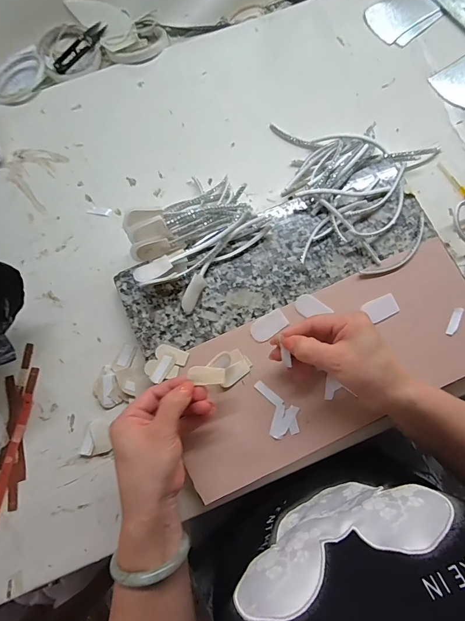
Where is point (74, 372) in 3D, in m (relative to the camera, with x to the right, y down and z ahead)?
(-0.188, 0.077, 0.434)

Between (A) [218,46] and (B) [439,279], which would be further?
(A) [218,46]

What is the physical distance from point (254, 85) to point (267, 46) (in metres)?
0.070

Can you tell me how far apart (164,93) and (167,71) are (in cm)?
3.6

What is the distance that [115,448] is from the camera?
0.311 metres

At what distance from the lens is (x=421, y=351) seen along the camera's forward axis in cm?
46.4

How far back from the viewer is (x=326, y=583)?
0.681 feet

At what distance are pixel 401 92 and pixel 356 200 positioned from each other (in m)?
0.202

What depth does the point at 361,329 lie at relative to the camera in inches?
12.02

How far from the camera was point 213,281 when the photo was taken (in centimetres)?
42.0

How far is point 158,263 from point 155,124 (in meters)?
0.232

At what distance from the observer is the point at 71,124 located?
524 millimetres

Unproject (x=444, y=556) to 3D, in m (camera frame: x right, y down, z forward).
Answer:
(0.128, 0.148, 0.192)

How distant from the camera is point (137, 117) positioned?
51.7cm

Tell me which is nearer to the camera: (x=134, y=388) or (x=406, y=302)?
(x=134, y=388)

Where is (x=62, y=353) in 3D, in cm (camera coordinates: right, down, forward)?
(-20.4, 5.4, 43.9)

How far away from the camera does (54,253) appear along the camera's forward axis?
1.556ft

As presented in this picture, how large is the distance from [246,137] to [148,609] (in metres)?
0.540

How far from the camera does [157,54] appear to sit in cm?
54.2

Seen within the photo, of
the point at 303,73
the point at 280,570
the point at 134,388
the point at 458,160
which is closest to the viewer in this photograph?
the point at 280,570

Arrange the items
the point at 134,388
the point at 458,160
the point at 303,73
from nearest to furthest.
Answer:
1. the point at 134,388
2. the point at 458,160
3. the point at 303,73

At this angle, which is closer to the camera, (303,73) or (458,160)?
(458,160)

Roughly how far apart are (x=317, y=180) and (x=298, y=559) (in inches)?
15.18
